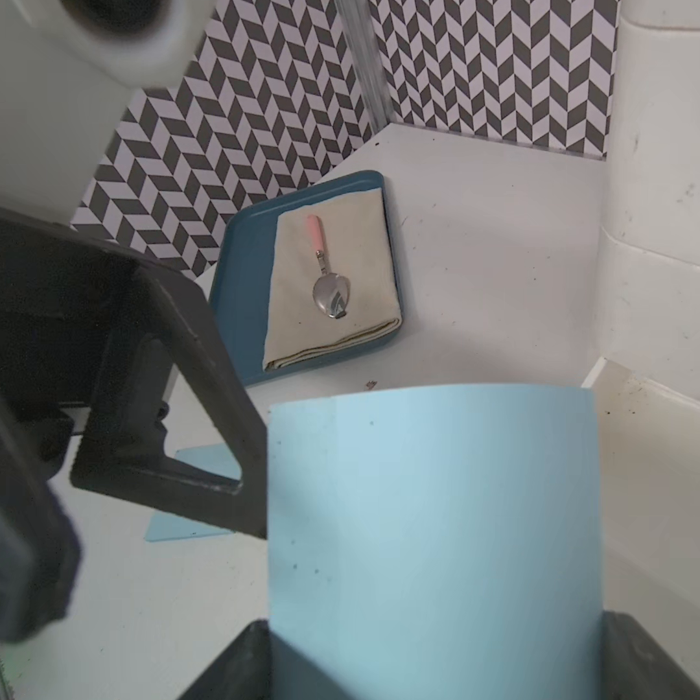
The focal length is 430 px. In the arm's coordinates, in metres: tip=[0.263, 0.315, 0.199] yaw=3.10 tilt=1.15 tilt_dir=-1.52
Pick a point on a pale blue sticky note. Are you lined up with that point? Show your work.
Pale blue sticky note: pixel (437, 548)
Spot straight below the gripper: (413, 630)
Error right in the picture ≈ 0.010 m
Error up in the picture ≈ 0.006 m
Picture right, in the arm's axes = (cos(yaw), sin(yaw)) = (cos(3.10), sin(3.10)) = (-0.999, 0.042)
Picture up, in the arm's axes = (-sin(yaw), cos(yaw)) = (-0.042, -0.999)
Move = error right * picture right + error up * picture up = 0.010 * (-0.999, 0.042) + 0.006 * (-0.042, -0.999) = (-0.010, -0.006) m
New position = tip + move = (0.263, 0.315) + (-0.010, -0.006) = (0.253, 0.309) m
Distance to move = sqrt((-0.010)^2 + (-0.006)^2) = 0.012 m
Lined up (within 0.02 m)? 0.012 < 0.02, so yes
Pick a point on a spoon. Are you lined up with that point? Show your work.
Spoon: pixel (334, 283)
Spot straight below the gripper: (413, 630)
Error right in the picture ≈ -0.121 m
Error up in the picture ≈ 0.345 m
Picture right, in the arm's axes = (cos(yaw), sin(yaw)) = (cos(3.10), sin(3.10)) = (-0.999, 0.042)
Picture up, in the arm's axes = (-sin(yaw), cos(yaw)) = (-0.042, -0.999)
Move = error right * picture right + error up * picture up = -0.121 * (-0.999, 0.042) + 0.345 * (-0.042, -0.999) = (0.106, -0.350) m
New position = tip + move = (0.263, 0.315) + (0.106, -0.350) = (0.369, -0.035) m
Distance to move = sqrt(0.106^2 + (-0.350)^2) = 0.366 m
Lined up (within 0.02 m)? 0.366 >= 0.02, so no
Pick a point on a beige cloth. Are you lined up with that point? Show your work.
Beige cloth: pixel (303, 335)
Spot straight below the gripper: (413, 630)
Error right in the picture ≈ -0.147 m
Error up in the picture ≈ 0.282 m
Picture right, in the arm's axes = (cos(yaw), sin(yaw)) = (cos(3.10), sin(3.10)) = (-0.999, 0.042)
Picture up, in the arm's axes = (-sin(yaw), cos(yaw)) = (-0.042, -0.999)
Move = error right * picture right + error up * picture up = -0.147 * (-0.999, 0.042) + 0.282 * (-0.042, -0.999) = (0.135, -0.288) m
New position = tip + move = (0.263, 0.315) + (0.135, -0.288) = (0.398, 0.027) m
Distance to move = sqrt(0.135^2 + (-0.288)^2) = 0.318 m
Lined up (within 0.02 m)? 0.318 >= 0.02, so no
